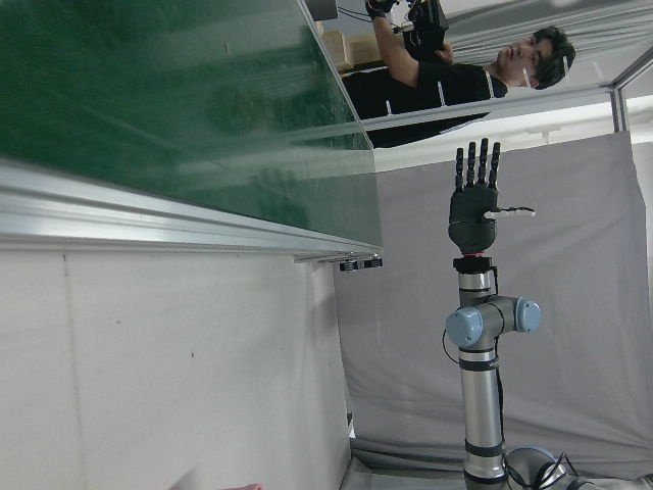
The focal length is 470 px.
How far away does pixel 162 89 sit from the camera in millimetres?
204

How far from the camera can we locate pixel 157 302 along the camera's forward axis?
0.546m

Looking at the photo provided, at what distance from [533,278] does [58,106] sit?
149.2cm

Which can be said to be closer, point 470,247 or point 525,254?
point 470,247

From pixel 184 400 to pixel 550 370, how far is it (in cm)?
122.3

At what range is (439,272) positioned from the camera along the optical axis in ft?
4.898

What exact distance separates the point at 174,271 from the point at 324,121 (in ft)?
0.883

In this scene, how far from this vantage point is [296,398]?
103.1 cm

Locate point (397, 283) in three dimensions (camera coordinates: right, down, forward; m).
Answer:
(0.224, 0.124, 1.523)

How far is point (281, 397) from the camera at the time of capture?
0.934 meters

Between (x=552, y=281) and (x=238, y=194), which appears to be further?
(x=552, y=281)

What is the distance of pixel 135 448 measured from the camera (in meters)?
0.480

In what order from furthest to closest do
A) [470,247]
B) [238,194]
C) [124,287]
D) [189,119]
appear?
[470,247], [124,287], [238,194], [189,119]

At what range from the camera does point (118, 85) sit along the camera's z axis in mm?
172

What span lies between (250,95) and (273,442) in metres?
0.724

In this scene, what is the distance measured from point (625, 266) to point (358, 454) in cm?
101.4

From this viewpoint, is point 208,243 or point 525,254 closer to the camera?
point 208,243

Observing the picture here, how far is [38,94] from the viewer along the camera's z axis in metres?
0.135

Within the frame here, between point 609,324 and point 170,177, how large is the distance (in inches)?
59.72

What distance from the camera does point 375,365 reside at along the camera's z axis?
5.079ft

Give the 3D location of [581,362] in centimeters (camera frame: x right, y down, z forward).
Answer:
(76.1, 35.5, 141.4)

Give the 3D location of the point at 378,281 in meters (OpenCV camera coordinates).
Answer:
(0.163, 0.119, 1.538)

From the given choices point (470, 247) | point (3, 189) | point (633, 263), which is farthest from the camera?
point (633, 263)
